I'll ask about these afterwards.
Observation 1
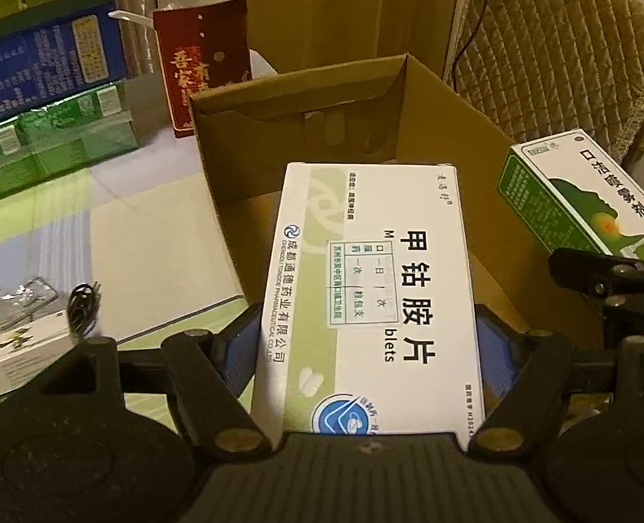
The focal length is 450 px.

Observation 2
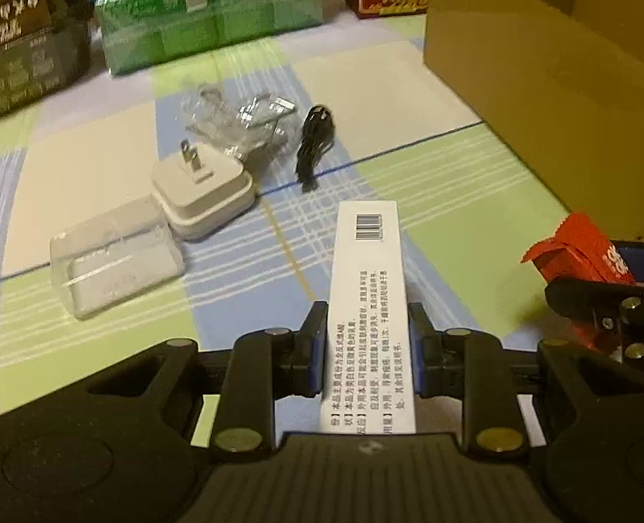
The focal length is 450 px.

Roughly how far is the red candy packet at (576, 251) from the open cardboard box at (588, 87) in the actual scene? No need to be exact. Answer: 13 cm.
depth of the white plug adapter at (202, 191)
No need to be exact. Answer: 28 cm.
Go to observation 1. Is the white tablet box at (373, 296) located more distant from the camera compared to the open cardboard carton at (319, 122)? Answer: No.
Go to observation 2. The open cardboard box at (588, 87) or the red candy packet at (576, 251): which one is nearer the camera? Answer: The red candy packet.
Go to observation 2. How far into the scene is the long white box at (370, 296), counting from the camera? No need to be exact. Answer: 14 cm.
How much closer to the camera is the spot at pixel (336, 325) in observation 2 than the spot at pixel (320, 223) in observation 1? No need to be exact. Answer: 2 cm.
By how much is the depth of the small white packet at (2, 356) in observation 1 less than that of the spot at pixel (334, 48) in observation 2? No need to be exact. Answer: 19 cm.
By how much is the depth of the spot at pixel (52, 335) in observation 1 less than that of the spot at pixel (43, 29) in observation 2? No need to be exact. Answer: 8 cm.
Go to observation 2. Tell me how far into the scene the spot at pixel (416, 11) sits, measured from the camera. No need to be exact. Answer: 50 cm.
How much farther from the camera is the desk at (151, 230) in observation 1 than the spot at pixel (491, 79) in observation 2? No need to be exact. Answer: 9 cm.
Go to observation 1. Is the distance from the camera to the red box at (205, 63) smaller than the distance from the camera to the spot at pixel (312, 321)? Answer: No.
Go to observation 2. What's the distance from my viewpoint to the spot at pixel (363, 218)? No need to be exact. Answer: 18 cm.
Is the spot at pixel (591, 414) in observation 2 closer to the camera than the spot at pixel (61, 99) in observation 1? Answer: Yes.
